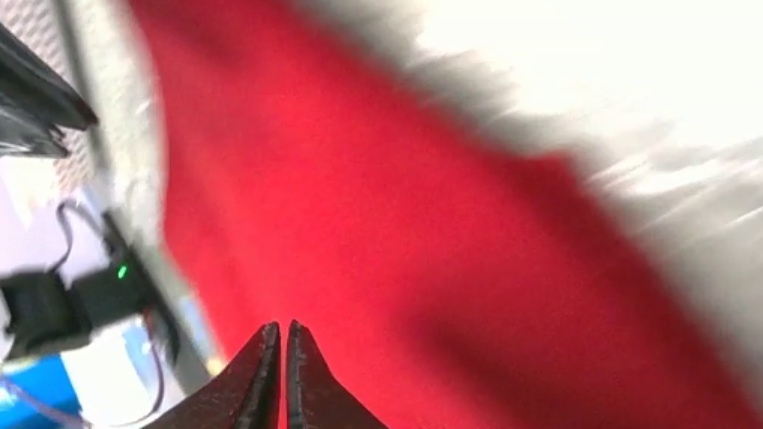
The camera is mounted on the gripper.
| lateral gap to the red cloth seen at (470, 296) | Right by 4 cm |
